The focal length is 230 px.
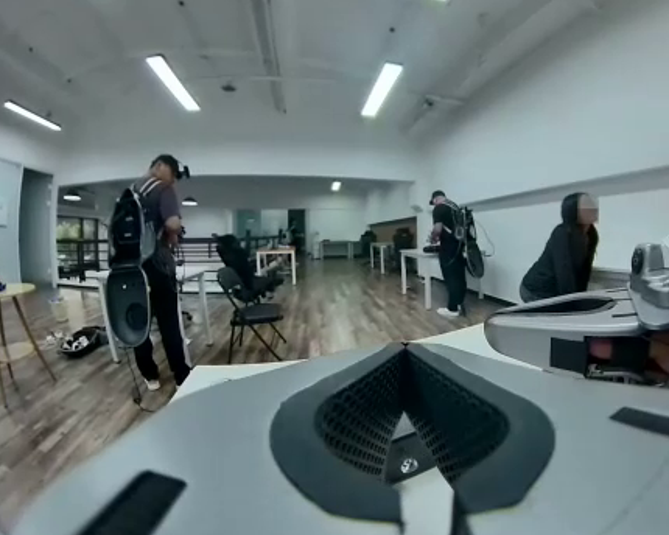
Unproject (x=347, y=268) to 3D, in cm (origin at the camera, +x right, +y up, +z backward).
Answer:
(33.7, -2.3, -621.5)

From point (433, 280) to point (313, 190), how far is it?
3.611 m

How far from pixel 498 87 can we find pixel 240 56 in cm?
357.5

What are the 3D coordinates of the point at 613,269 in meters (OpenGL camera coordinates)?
(1.728, -0.106, -0.839)

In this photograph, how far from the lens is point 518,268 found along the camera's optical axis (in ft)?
7.487

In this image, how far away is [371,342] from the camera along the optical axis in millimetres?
2240

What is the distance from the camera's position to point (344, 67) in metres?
2.611

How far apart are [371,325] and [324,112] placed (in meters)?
3.812

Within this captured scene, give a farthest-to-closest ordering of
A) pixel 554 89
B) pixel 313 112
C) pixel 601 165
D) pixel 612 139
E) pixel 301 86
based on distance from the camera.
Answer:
pixel 313 112, pixel 301 86, pixel 554 89, pixel 601 165, pixel 612 139

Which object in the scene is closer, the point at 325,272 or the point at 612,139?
the point at 612,139

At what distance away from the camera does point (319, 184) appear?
5.767 meters

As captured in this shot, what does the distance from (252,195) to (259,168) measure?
1587 millimetres

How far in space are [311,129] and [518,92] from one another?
3.510m

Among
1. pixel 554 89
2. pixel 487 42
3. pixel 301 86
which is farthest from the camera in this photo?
pixel 301 86

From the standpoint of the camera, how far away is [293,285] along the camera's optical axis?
4833 mm

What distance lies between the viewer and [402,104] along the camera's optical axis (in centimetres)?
327.2

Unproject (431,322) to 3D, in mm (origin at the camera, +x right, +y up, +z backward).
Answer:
(1065, -656, -2507)

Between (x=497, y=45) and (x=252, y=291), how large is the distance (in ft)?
12.548

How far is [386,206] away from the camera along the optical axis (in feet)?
18.453

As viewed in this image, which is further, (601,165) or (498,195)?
(498,195)

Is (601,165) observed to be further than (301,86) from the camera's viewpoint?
No

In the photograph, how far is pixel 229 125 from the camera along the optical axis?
3859 mm

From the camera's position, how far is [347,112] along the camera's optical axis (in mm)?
3830
